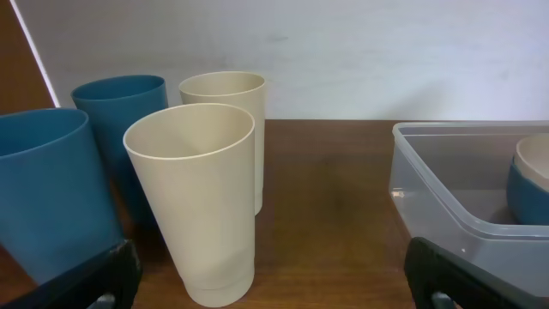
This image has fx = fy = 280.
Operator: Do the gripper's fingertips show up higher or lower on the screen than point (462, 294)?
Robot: higher
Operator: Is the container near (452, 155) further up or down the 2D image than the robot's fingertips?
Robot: up
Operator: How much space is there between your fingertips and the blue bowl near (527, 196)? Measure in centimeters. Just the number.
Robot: 33.7
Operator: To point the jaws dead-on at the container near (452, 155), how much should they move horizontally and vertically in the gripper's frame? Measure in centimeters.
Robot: right 23.8 / down 9.2
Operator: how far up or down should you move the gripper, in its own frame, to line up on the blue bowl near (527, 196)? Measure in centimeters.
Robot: down 9.7
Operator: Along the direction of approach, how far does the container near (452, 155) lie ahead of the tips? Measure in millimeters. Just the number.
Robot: 264
